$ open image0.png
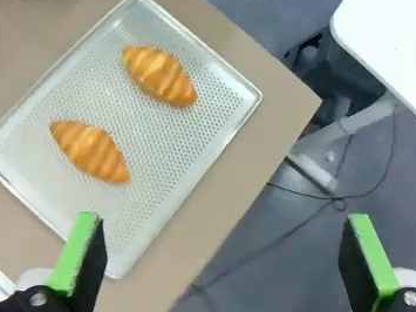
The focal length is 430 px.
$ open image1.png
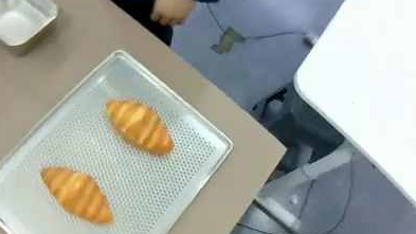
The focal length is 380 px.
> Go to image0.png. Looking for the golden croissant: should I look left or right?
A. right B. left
B.
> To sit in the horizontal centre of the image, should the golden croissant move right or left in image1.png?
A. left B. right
B.
